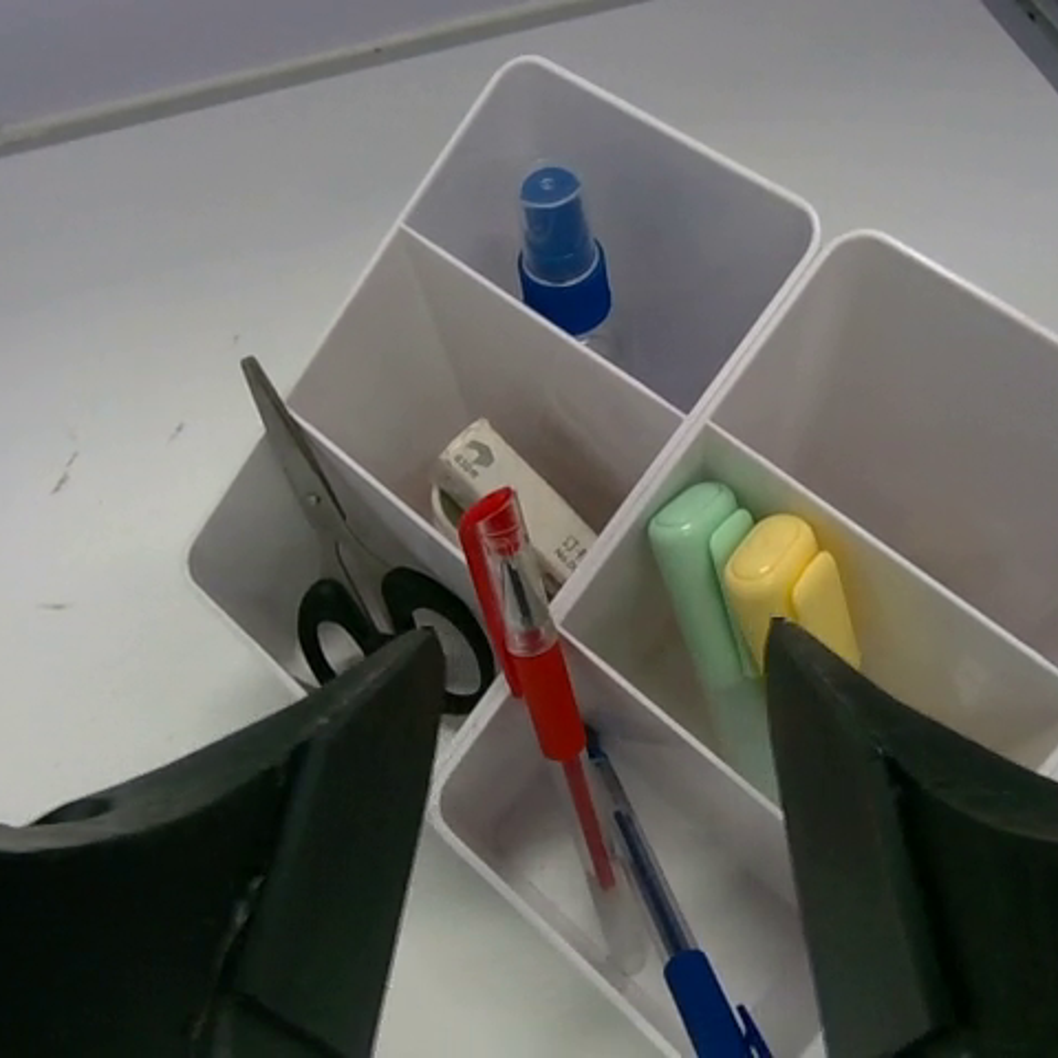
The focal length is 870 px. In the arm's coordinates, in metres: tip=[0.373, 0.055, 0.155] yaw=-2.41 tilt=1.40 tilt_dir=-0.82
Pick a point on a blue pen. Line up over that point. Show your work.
Blue pen: pixel (708, 1019)
Where the gripper would land: (625, 736)
Gap right in the picture ≈ 0.016 m
Gap up in the picture ≈ -0.056 m
Picture right, in the arm's axes = (cos(yaw), sin(yaw)) = (cos(-2.41), sin(-2.41)) = (-0.744, -0.668)
Picture up, in the arm's axes = (-sin(yaw), cos(yaw)) = (0.668, -0.744)
Move = gap right × picture right + gap up × picture up = 0.016 × (-0.744, -0.668) + (-0.056) × (0.668, -0.744) = (-0.049, 0.031) m
Target = tip + move = (0.373, 0.055) + (-0.049, 0.031) = (0.324, 0.086) m
Distance to move = √((-0.049)² + 0.031²) = 0.058 m
Already lined up (within 0.02 m)? 0.058 ≥ 0.02, so no
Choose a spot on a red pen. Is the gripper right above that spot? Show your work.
Red pen: pixel (508, 583)
Where the gripper would land: (625, 736)
Gap right in the picture ≈ -0.020 m
Gap up in the picture ≈ 0.018 m
Picture right, in the arm's axes = (cos(yaw), sin(yaw)) = (cos(-2.41), sin(-2.41)) = (-0.744, -0.668)
Picture up, in the arm's axes = (-sin(yaw), cos(yaw)) = (0.668, -0.744)
Move = gap right × picture right + gap up × picture up = -0.020 × (-0.744, -0.668) + 0.018 × (0.668, -0.744) = (0.027, 0.000) m
Target = tip + move = (0.373, 0.055) + (0.027, 0.000) = (0.400, 0.055) m
Distance to move = √(0.027² + 0.000²) = 0.027 m
Lined up (within 0.02 m)? 0.027 ≥ 0.02, so no
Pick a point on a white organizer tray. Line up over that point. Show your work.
White organizer tray: pixel (1021, 516)
Where the gripper would land: (625, 736)
Gap right in the picture ≈ 0.094 m
Gap up in the picture ≈ 0.046 m
Picture right, in the arm's axes = (cos(yaw), sin(yaw)) = (cos(-2.41), sin(-2.41)) = (-0.744, -0.668)
Picture up, in the arm's axes = (-sin(yaw), cos(yaw)) = (0.668, -0.744)
Move = gap right × picture right + gap up × picture up = 0.094 × (-0.744, -0.668) + 0.046 × (0.668, -0.744) = (-0.039, -0.097) m
Target = tip + move = (0.373, 0.055) + (-0.039, -0.097) = (0.334, -0.042) m
Distance to move = √((-0.039)² + (-0.097)²) = 0.105 m
Already lined up (within 0.02 m)? 0.105 ≥ 0.02, so no
